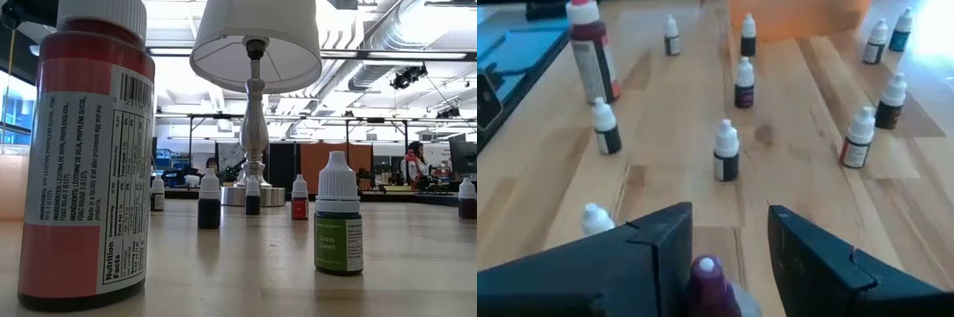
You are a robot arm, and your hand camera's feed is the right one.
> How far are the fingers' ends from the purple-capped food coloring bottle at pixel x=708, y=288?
31 mm
